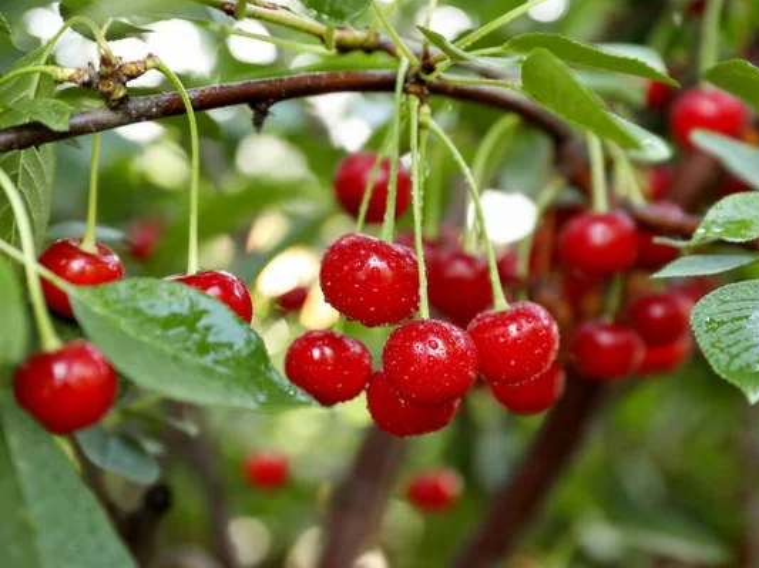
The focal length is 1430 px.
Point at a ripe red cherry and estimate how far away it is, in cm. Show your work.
Position in the image: (66, 387)
Edge pixels: (14, 393), (116, 380)
Size in the image = √((116 - 14)² + (393 - 380)²) = 103 px
True size ≈ 1.8 cm
Distance from the camera = focal length × true size / size in the image = 1430 × 1.8 / 103 = 25.0 cm
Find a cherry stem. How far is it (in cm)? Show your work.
Position in the image: (192, 171)
Edge pixels: (155, 57), (198, 268)
Size in the image = √((198 - 155)² + (268 - 57)²) = 215 px
True size ≈ 4.4 cm
Distance from the camera = focal length × true size / size in the image = 1430 × 4.4 / 215 = 29.3 cm
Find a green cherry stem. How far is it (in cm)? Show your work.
Position in the image: (477, 211)
Edge pixels: (432, 118), (507, 306)
Size in the image = √((507 - 432)² + (306 - 118)²) = 202 px
True size ≈ 4.6 cm
Distance from the camera = focal length × true size / size in the image = 1430 × 4.6 / 202 = 32.6 cm
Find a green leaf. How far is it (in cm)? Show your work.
Position in the image: (182, 345)
Edge pixels: (71, 293), (308, 402)
Size in the image = √((308 - 71)² + (402 - 293)²) = 261 px
True size ≈ 4.6 cm
Distance from the camera = focal length × true size / size in the image = 1430 × 4.6 / 261 = 25.2 cm
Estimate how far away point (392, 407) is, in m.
0.31
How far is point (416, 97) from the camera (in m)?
0.31
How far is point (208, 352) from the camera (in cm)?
25.1
